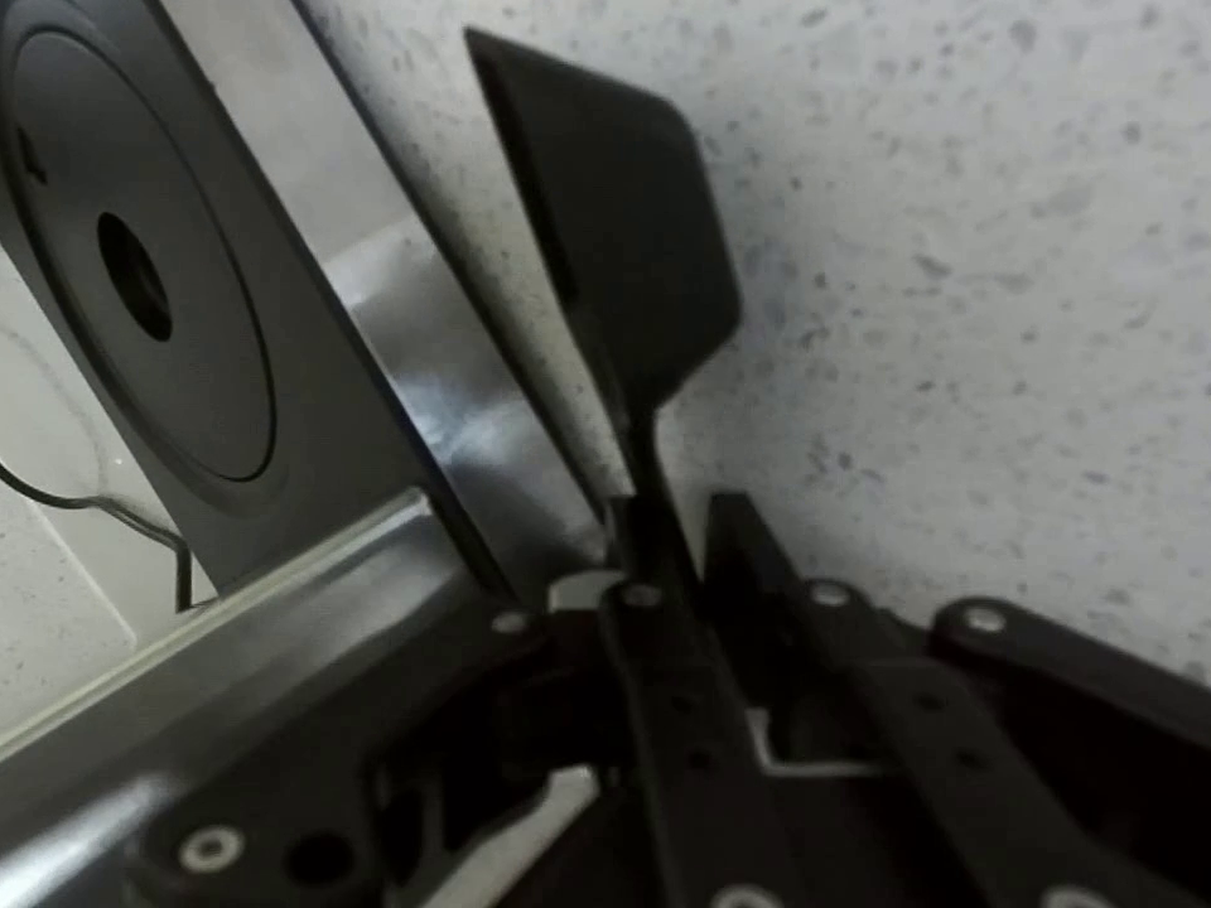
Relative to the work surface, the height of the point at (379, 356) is 3.2 centimetres.
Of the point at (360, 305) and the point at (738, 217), the point at (360, 305) is higher.
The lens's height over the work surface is 12.2 centimetres.
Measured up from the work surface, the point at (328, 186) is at 2.2 centimetres.
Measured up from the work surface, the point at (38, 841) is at 12.1 centimetres.
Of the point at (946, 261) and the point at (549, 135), the point at (549, 135) is higher.
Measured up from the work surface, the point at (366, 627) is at 6.0 centimetres.
